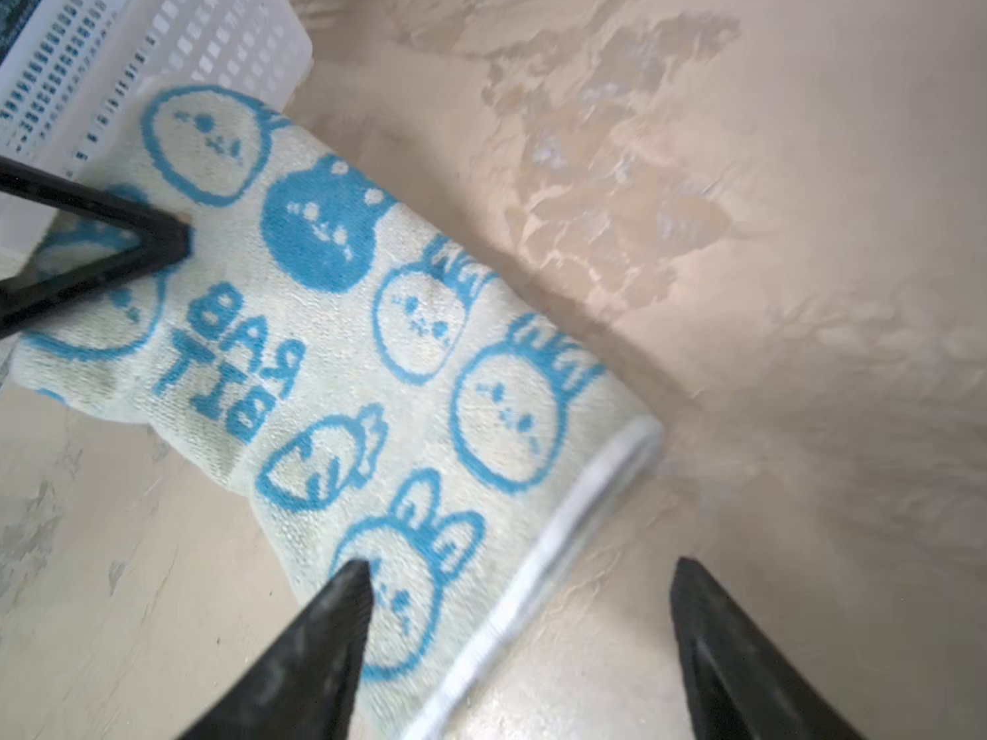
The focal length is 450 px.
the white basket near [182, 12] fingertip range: 34.6 cm
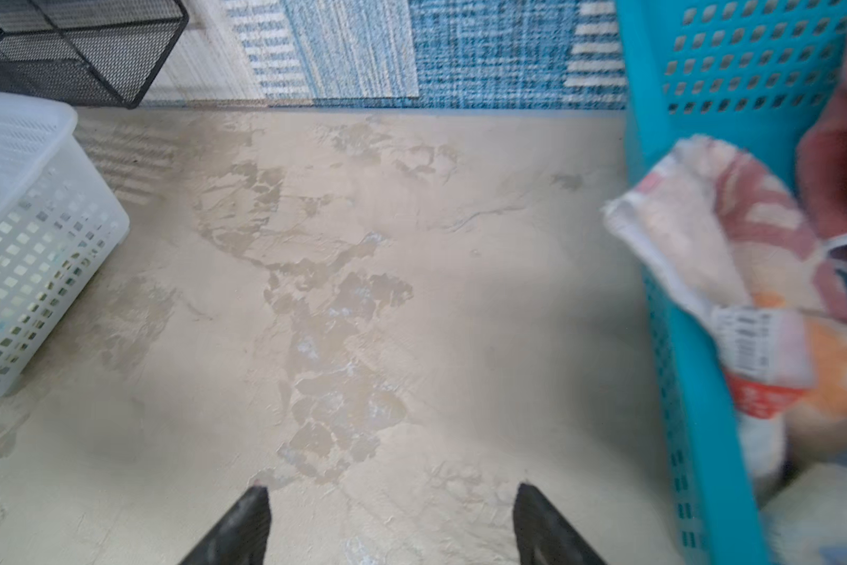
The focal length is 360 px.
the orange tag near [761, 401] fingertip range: 11.0 cm
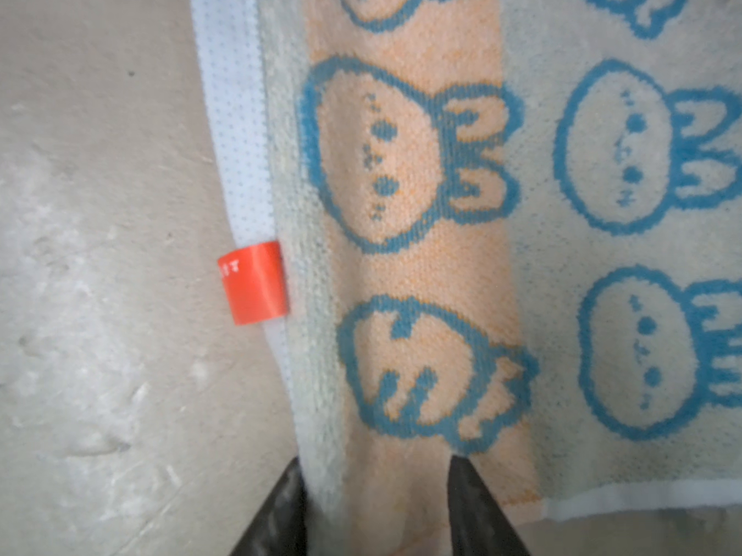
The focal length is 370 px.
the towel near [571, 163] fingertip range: 10.5 cm
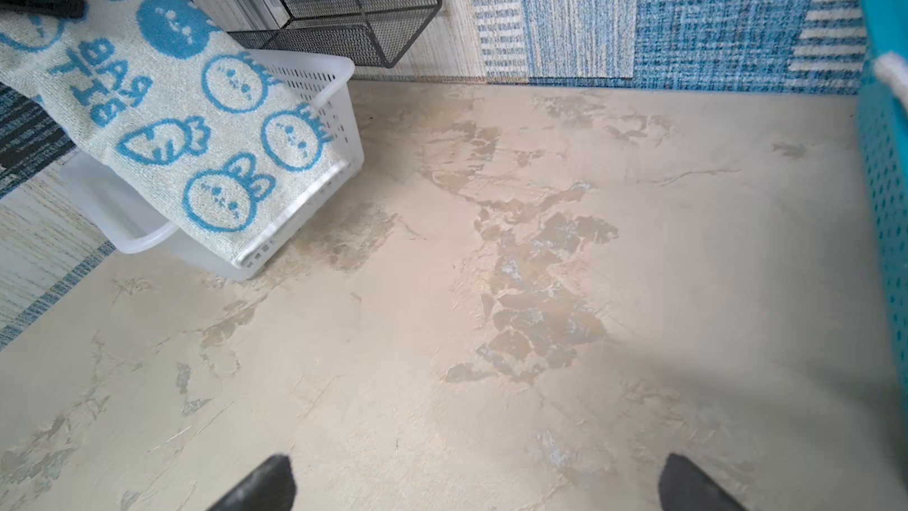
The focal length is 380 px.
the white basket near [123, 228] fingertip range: 39.9 cm
